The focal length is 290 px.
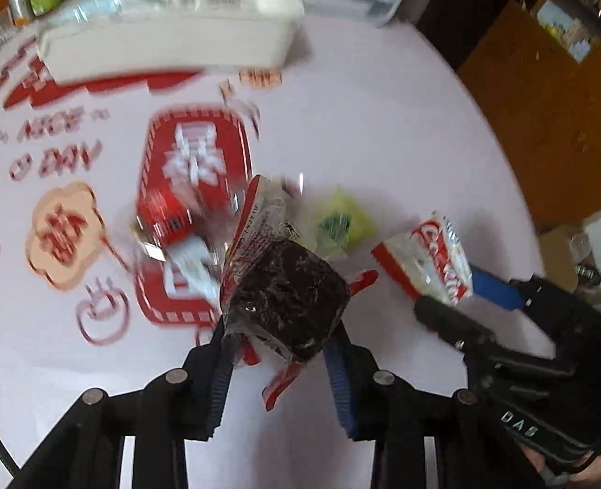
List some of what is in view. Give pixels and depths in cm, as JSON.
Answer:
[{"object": "green packet", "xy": [338, 220], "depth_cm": 23.3}, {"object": "dark snack block", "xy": [289, 297], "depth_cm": 9.8}]

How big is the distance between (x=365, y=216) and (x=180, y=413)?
0.726ft

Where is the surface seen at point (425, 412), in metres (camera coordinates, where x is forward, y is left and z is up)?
(0.065, -0.037, -0.047)

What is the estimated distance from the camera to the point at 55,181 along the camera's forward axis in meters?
0.19

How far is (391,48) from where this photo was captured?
432 millimetres

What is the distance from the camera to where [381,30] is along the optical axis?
1.523 feet

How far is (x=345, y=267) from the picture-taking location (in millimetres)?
230

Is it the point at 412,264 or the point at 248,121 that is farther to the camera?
the point at 248,121

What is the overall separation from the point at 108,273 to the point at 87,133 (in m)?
0.15

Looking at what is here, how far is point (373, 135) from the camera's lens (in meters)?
0.30

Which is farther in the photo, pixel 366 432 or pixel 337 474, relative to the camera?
pixel 337 474

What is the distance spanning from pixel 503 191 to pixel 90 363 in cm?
53.3

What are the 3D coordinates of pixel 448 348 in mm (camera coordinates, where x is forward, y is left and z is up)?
(230, -140, -96)

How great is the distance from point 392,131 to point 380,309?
216 mm

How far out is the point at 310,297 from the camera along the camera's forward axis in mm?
100

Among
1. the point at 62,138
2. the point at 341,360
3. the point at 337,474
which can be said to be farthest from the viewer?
the point at 62,138

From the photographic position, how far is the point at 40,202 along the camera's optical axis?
0.17 meters

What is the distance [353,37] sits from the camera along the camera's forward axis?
0.41 meters
